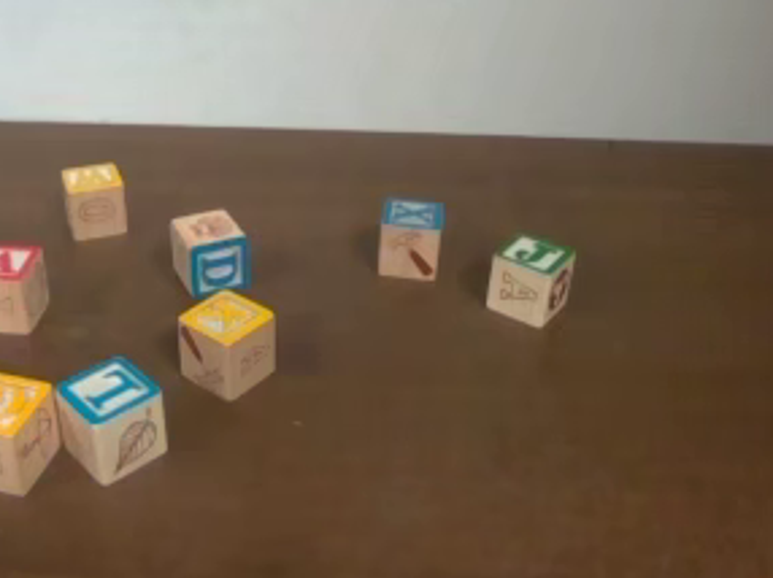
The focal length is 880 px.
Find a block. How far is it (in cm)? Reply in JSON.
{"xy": [109, 398], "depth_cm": 33.1}
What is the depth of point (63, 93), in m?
0.634
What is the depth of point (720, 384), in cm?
39.6
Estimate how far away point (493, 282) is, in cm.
43.9
